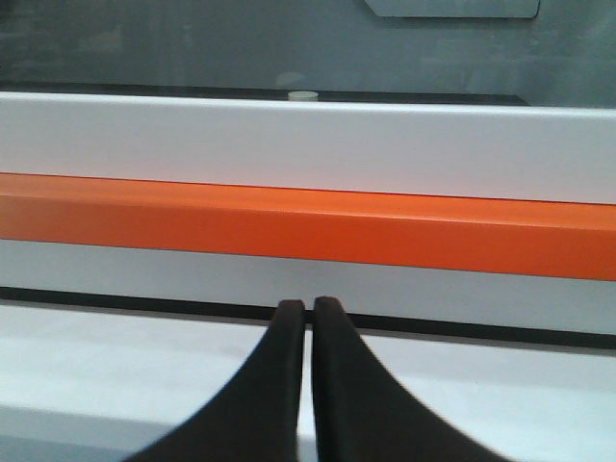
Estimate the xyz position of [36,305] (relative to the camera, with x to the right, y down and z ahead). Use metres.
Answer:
(-0.143, 0.047, 0.250)

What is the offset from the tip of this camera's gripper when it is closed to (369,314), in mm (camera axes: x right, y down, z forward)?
(29, 18, 113)

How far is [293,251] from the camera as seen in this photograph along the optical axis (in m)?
0.20

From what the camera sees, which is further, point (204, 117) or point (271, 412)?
point (204, 117)

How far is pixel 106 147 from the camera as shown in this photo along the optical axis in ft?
0.70

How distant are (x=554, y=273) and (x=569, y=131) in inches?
2.19

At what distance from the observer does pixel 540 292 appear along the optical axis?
21.2cm

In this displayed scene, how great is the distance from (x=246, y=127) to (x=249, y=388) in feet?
0.47

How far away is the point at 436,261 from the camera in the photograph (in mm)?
194

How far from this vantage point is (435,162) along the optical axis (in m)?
0.20

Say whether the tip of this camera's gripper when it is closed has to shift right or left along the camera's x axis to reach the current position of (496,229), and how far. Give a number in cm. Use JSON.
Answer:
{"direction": "right", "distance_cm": 7.2}

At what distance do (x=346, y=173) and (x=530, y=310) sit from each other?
0.345 feet

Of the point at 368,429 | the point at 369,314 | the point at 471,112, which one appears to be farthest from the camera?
the point at 369,314

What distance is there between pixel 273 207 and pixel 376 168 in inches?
1.84

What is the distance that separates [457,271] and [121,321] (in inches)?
6.44

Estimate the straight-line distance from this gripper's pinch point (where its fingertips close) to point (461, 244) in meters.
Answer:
0.09

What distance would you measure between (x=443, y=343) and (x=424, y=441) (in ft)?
0.58

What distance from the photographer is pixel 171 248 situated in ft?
0.68

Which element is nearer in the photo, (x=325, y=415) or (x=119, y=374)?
(x=325, y=415)

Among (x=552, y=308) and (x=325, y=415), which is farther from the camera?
(x=552, y=308)

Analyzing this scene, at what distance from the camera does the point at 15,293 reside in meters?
0.26

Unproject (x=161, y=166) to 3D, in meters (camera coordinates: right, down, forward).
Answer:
(-0.067, -0.022, 0.215)

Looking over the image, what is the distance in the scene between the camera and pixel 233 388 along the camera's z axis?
0.253 ft

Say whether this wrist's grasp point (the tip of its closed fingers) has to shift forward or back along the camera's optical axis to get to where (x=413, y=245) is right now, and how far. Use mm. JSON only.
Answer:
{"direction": "forward", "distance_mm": 72}

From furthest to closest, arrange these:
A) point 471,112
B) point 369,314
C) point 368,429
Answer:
1. point 369,314
2. point 471,112
3. point 368,429

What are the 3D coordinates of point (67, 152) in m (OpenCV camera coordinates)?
(-0.110, -0.029, 0.218)

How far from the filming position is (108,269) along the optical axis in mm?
238
